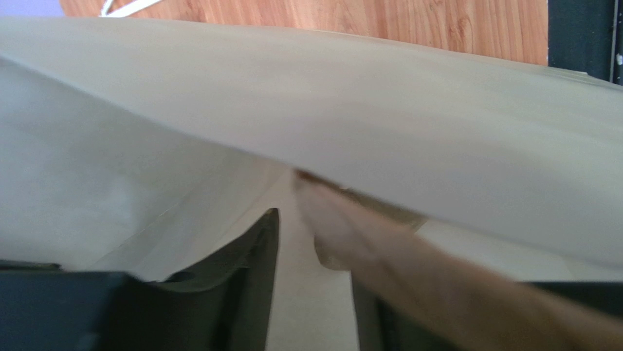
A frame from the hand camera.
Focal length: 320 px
The distance from the camera to the point at (192,21) is 415 mm.
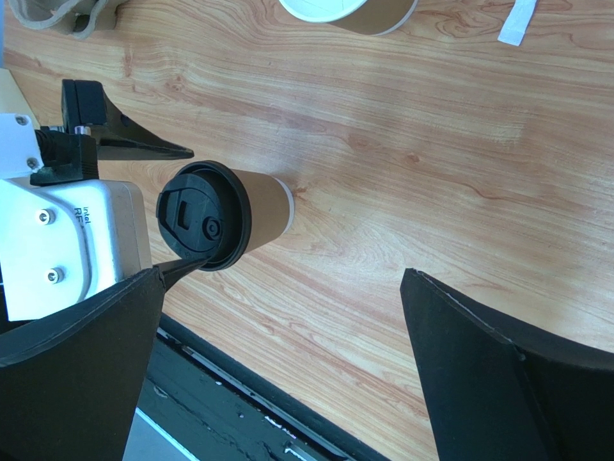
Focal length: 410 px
The distance from the camera to the point at (298,426) is 431 mm.
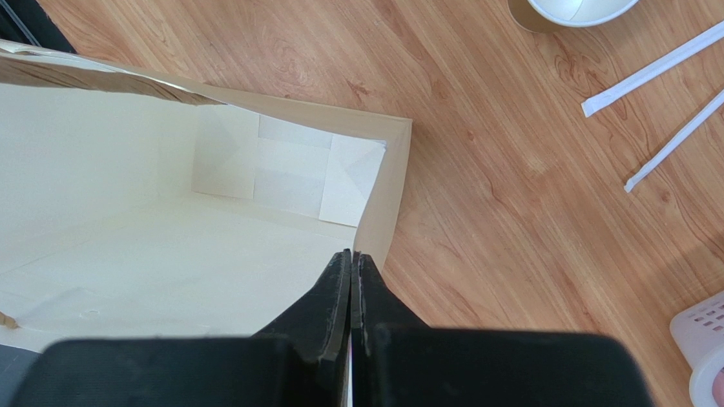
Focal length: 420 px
The distance from the camera to the point at (179,74) is 406 mm.
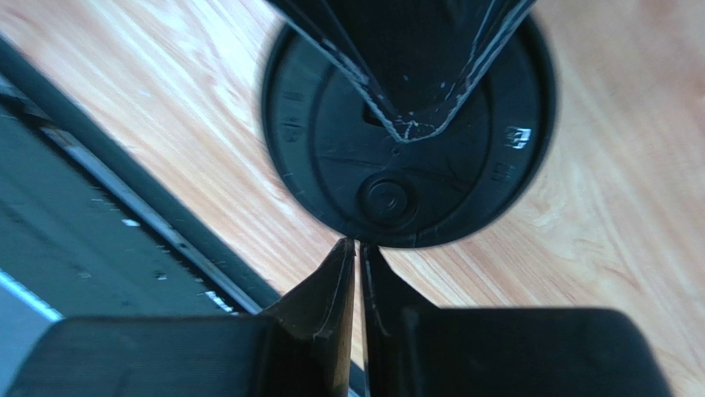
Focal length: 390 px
The distance from the camera to the point at (587,52) is 180 mm.
